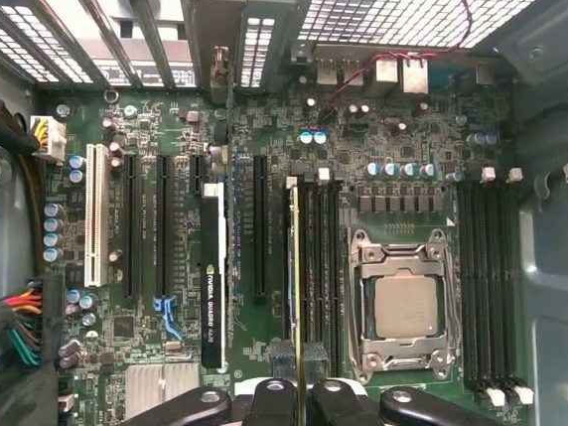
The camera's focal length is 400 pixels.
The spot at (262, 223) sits 10.0 inches from the camera.
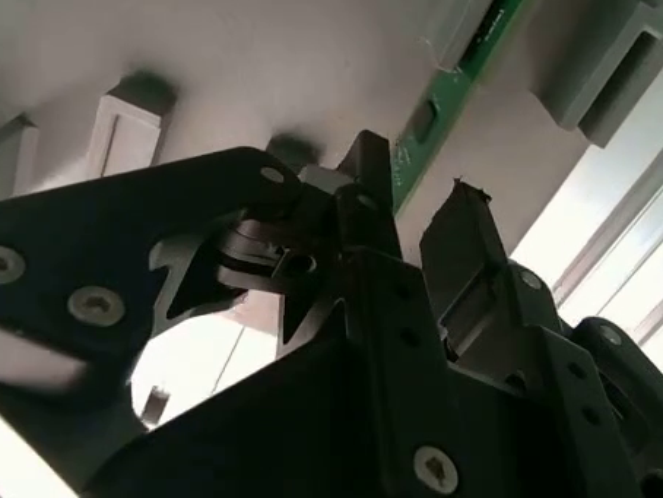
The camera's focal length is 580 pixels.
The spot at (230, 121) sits 7.0 inches from the camera.
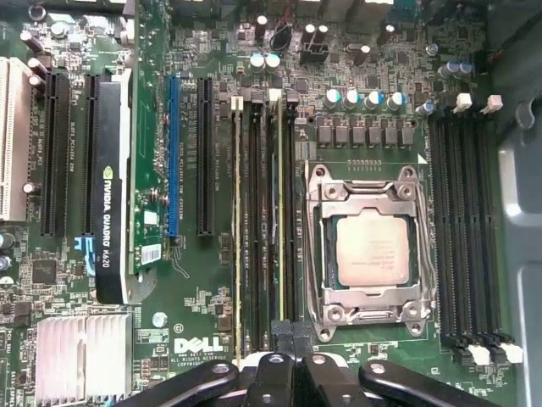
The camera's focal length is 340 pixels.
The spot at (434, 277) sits 7.9 inches from the camera.
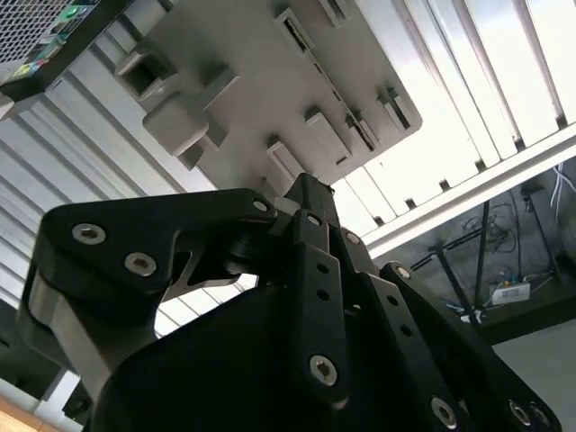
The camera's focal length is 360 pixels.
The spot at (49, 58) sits 12.0 inches from the camera.
